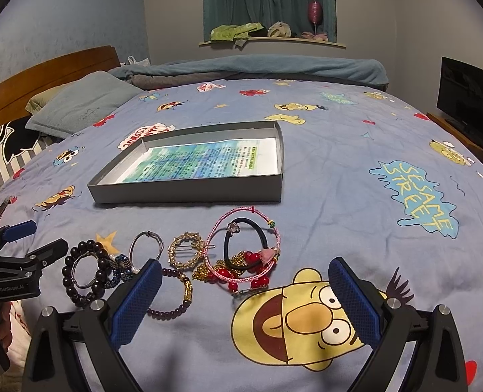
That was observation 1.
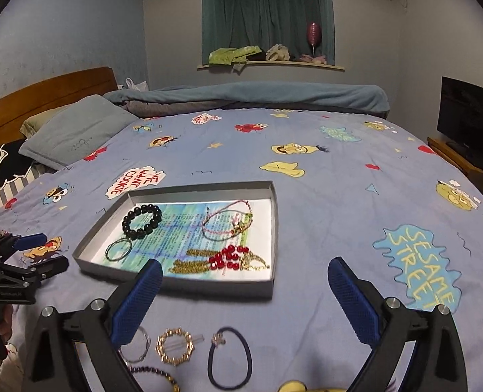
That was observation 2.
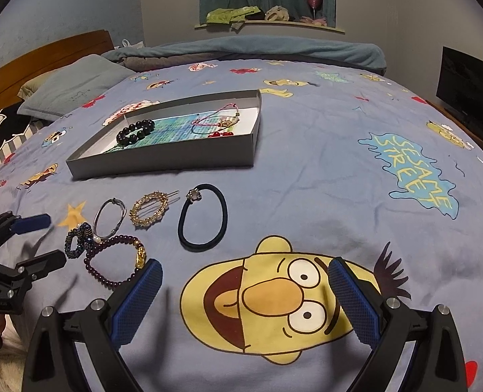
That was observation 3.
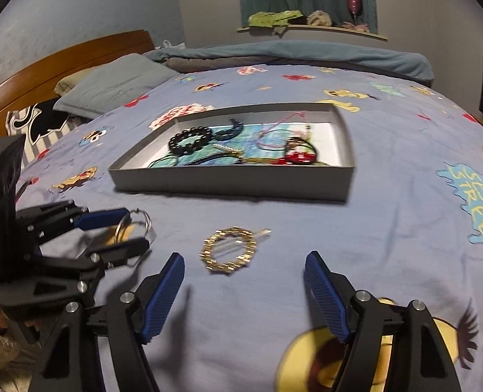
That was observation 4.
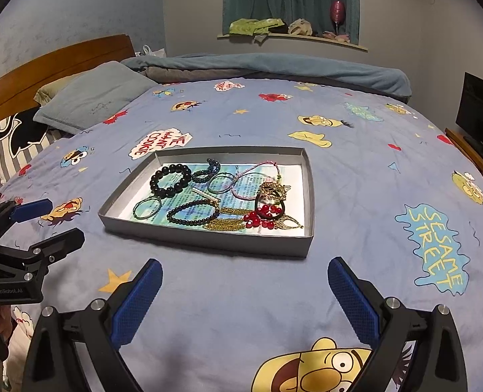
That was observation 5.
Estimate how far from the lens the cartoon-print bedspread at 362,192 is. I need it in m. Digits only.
0.286
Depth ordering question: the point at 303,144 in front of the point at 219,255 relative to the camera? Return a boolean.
false
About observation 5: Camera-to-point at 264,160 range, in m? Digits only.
0.357
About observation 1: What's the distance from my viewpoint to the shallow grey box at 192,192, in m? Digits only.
0.237
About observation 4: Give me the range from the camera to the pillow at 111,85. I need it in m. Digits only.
0.761
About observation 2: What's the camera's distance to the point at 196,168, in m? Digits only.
0.498
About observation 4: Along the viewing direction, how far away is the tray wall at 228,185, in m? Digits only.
0.191
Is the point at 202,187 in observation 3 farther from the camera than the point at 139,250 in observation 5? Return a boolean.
false
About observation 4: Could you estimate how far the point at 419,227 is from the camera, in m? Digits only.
0.126
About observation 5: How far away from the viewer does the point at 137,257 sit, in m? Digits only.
0.228
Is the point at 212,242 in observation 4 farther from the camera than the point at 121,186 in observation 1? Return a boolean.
false
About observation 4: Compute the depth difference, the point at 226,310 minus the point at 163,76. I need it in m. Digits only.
-0.885
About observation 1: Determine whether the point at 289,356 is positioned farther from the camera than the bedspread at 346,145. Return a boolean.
false
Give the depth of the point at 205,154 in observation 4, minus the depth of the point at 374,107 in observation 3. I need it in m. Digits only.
-0.085
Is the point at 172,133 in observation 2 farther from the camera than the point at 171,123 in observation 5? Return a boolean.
true
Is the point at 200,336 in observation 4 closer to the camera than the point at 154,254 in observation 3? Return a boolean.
true
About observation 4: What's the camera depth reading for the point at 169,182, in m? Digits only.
0.211
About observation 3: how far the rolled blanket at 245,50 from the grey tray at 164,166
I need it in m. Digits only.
1.100
